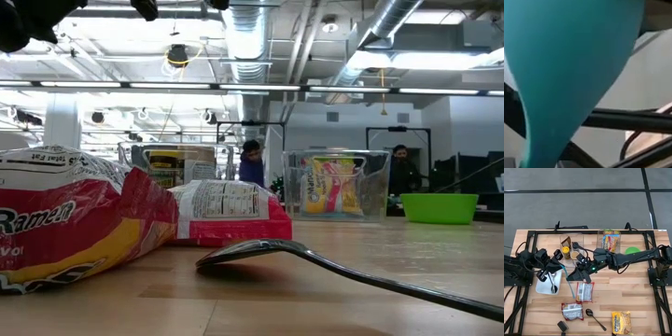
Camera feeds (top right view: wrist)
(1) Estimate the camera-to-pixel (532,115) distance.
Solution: 3.5 inches
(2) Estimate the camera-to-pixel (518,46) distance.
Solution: 3.3 inches
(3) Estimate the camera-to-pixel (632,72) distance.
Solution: 113.6 inches
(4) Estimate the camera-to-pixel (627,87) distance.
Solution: 109.5 inches
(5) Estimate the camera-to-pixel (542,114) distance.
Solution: 3.5 inches
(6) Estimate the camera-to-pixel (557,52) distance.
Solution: 3.4 inches
